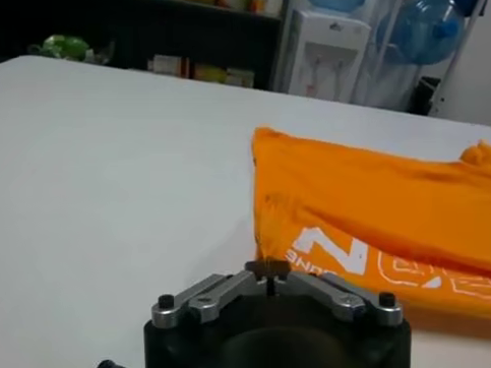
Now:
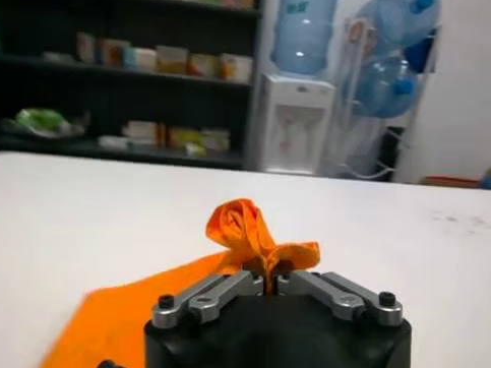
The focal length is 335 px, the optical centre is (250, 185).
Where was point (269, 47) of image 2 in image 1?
out of view
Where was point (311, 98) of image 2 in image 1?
[344, 37]
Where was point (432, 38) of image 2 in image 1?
out of view
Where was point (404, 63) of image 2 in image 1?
[450, 3]
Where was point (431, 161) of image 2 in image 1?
[464, 118]
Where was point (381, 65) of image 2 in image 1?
[425, 4]
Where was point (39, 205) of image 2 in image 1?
[65, 100]
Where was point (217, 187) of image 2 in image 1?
[241, 102]
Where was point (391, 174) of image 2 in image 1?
hidden
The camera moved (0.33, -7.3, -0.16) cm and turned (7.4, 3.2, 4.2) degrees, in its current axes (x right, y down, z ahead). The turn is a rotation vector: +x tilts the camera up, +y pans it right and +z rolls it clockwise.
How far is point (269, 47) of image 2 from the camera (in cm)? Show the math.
Same point in image 1: out of view, so can't triangulate
Depth ≈ 165.2 cm
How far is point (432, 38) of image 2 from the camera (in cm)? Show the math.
Same point in image 1: out of view, so can't triangulate
Depth ≈ 148.8 cm
